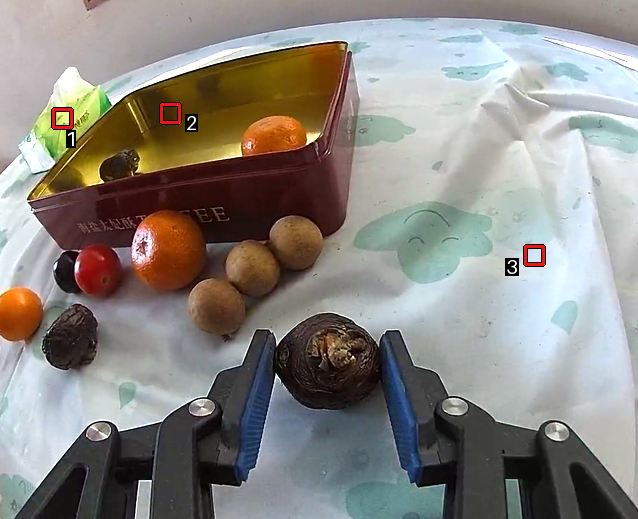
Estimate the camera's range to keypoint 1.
35.2 cm
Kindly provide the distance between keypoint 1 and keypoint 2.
19.7 cm
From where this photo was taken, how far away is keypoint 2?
31.9 cm
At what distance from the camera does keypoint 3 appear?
13.9 cm
